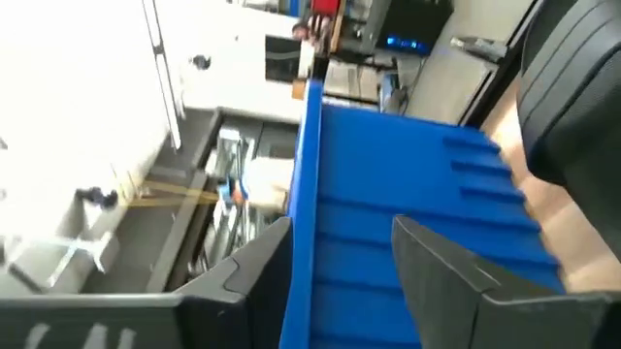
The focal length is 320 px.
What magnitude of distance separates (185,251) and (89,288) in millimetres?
1001

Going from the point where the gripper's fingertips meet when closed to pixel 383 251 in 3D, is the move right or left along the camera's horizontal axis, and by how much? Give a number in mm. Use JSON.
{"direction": "right", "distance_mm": 35}

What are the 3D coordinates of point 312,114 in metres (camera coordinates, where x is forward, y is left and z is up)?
(0.283, 0.003, 0.054)

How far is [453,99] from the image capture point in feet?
6.86

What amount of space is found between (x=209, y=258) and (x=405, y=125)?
159.77 inches

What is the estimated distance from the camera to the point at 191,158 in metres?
4.43

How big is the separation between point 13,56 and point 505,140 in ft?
9.37

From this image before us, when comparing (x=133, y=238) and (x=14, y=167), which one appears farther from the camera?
(x=133, y=238)

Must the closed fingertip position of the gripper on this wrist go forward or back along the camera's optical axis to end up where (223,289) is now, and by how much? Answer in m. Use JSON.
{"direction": "back", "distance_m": 0.049}

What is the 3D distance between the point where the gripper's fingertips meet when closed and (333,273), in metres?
0.10

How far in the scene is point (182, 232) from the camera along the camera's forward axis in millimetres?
3870

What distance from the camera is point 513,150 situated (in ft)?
0.99

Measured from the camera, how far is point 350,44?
2910 millimetres

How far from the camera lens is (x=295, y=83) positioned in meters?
3.09

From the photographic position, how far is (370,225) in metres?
0.23

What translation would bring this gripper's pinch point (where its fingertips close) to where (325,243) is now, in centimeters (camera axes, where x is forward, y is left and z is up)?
(10.4, 0.5, -2.8)

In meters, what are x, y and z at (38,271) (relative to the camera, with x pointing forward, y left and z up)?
(2.594, 2.317, -0.808)

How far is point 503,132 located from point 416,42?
7.994 ft

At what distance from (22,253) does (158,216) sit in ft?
4.97

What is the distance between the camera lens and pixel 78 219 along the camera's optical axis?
9.734ft

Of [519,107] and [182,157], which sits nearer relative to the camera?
[519,107]

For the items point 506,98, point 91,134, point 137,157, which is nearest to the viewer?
point 506,98

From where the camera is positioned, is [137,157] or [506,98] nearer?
[506,98]

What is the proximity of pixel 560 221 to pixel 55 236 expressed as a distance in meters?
3.54

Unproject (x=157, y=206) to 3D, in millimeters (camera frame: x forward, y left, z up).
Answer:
(3955, 2006, -393)

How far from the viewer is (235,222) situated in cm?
425.5

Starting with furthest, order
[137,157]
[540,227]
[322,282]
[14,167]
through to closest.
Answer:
[137,157] → [14,167] → [540,227] → [322,282]
